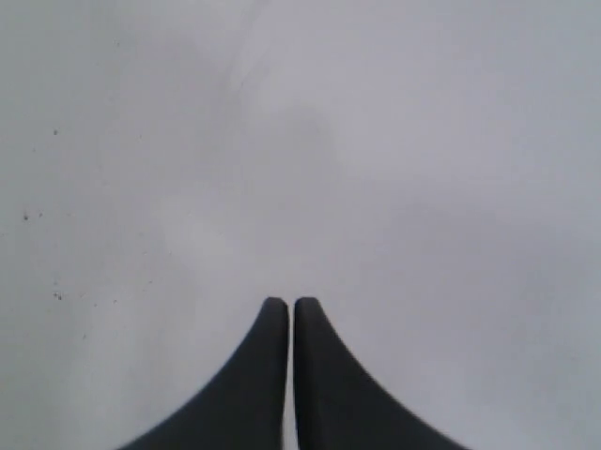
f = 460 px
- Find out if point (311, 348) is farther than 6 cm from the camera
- yes
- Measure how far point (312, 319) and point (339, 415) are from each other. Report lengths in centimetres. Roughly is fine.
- 4 cm
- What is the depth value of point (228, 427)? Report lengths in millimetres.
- 63 mm
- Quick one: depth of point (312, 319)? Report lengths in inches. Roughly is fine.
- 4 in
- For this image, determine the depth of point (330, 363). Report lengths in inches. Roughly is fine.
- 3 in
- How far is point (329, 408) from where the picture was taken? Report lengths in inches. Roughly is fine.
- 3 in
